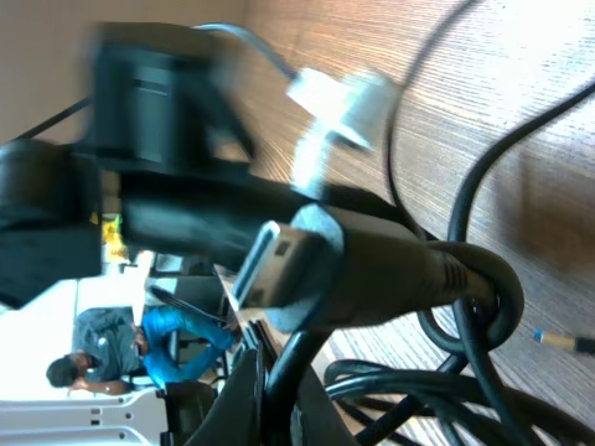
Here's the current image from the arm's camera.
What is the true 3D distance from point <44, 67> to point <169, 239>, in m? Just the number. 0.685
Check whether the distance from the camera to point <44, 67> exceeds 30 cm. Yes.
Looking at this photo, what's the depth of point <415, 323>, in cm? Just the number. 33.1
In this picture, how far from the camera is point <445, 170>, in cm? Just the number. 31.5
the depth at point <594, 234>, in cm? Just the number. 22.5
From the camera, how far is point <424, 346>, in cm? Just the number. 32.2
